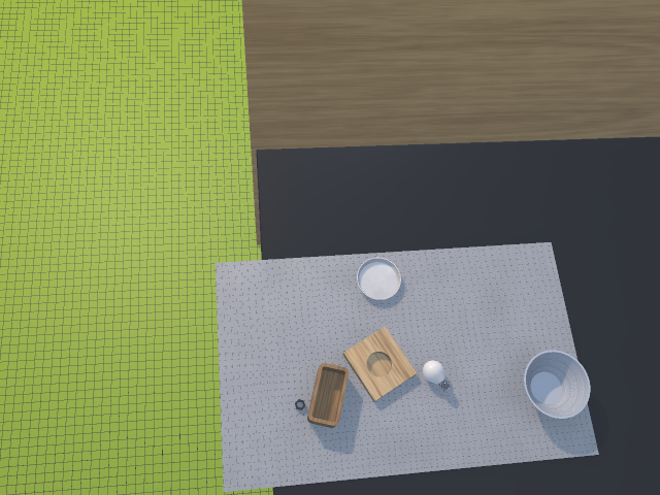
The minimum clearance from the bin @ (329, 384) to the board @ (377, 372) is 0.012 m.
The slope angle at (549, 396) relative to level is 0 deg.
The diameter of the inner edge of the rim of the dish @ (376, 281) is 0.063 m.
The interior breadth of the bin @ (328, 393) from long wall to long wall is 0.032 m.
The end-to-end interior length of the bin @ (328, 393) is 0.069 m.
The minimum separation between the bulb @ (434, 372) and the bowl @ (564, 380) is 0.098 m.
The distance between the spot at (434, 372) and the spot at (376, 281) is 0.158 m.
